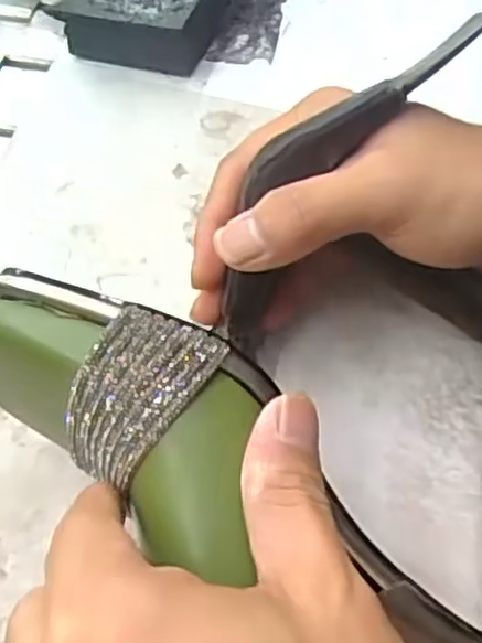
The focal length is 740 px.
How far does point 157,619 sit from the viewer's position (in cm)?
15.3

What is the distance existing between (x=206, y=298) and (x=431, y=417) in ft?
0.333

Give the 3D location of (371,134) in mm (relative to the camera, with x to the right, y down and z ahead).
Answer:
(47, -68, 263)

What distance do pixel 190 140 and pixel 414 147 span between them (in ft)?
0.520

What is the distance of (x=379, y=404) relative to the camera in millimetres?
309

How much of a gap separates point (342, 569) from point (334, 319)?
16.0 cm

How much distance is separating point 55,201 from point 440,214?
0.198 meters

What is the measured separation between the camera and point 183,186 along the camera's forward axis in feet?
1.211

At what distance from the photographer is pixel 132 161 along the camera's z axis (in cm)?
37.7

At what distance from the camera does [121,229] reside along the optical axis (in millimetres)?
354

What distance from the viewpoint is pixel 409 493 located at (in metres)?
0.291

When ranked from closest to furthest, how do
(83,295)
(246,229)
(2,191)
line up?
(83,295)
(246,229)
(2,191)

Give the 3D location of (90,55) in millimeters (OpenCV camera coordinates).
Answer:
(-87, -155, 414)

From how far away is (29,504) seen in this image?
29.3 centimetres

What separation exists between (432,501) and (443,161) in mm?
126

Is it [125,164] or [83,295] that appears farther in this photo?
[125,164]

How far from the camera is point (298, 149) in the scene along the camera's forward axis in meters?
0.261

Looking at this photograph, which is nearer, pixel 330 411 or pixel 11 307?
pixel 11 307

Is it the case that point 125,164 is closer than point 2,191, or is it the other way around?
point 125,164

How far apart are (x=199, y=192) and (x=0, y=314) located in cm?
15.9

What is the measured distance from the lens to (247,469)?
8.10 inches

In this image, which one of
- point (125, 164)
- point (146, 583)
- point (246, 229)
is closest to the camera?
point (146, 583)

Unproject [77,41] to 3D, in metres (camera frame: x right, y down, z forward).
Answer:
(-0.093, -0.160, 0.405)
